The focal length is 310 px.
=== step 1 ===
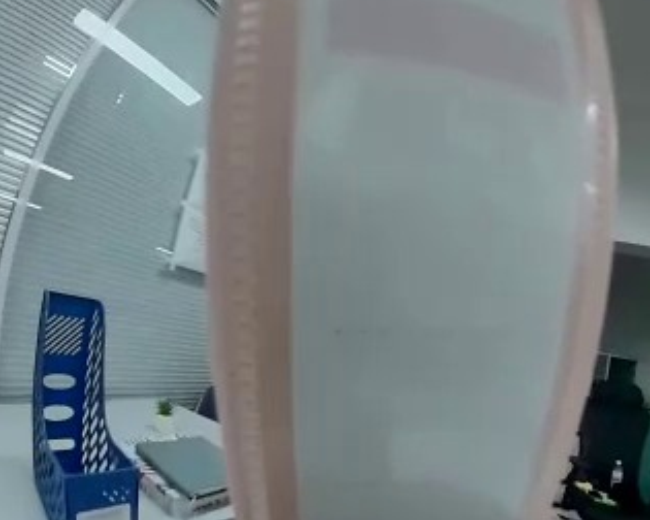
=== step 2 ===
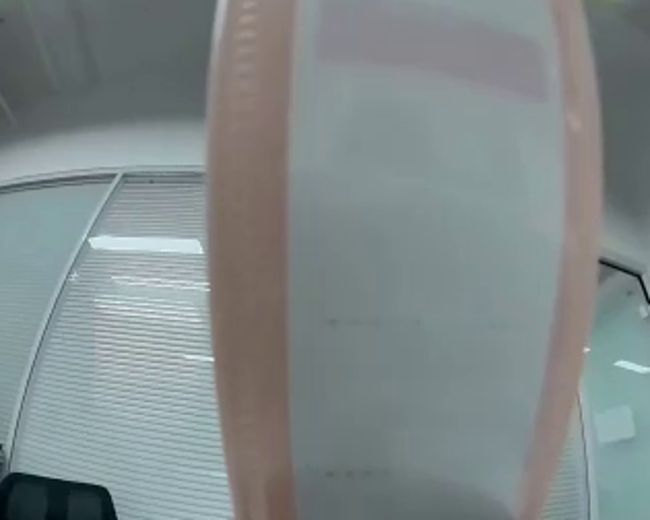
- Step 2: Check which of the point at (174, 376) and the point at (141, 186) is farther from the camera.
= point at (141, 186)
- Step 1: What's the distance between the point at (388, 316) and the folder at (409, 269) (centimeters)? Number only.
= 0.6
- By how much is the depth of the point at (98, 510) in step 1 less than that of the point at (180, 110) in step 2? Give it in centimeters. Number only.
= 165.5
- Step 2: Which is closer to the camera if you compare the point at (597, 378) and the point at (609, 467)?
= point at (609, 467)
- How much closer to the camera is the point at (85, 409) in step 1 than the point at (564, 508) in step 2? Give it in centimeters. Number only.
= 28.9
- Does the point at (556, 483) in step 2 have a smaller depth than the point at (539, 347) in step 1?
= no
